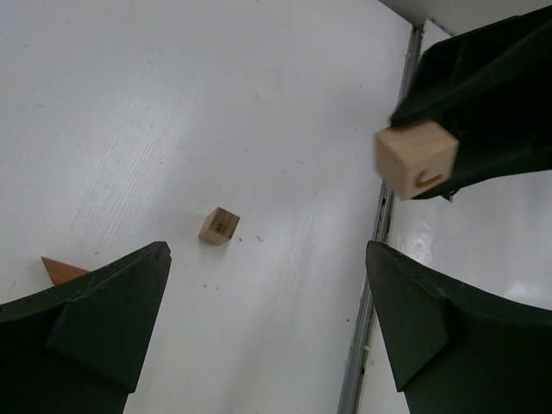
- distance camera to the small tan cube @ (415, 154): 0.17 m.
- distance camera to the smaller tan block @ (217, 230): 0.39 m.
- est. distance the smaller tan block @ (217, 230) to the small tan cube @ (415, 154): 0.27 m.
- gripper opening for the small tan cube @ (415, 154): 0.04 m.
